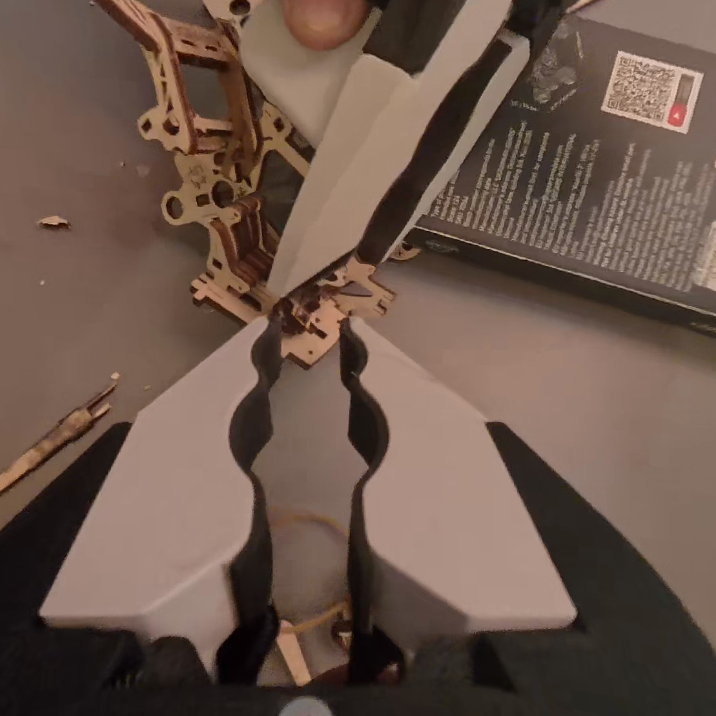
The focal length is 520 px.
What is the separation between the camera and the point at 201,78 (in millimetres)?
226

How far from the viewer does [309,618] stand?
0.179 meters

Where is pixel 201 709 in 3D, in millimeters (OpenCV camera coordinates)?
(-16, 34, 48)

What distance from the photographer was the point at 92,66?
0.735ft

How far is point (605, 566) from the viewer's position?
7.3cm

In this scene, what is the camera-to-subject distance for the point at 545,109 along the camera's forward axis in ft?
0.672

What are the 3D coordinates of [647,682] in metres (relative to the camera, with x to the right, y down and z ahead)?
(0.031, 0.036, 0.060)

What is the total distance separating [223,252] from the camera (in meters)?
0.158

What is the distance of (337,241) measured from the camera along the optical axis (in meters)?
0.144

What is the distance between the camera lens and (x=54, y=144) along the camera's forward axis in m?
0.213

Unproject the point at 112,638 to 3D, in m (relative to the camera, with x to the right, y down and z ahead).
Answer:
(-0.029, 0.033, 0.057)

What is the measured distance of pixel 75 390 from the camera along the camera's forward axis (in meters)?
0.189
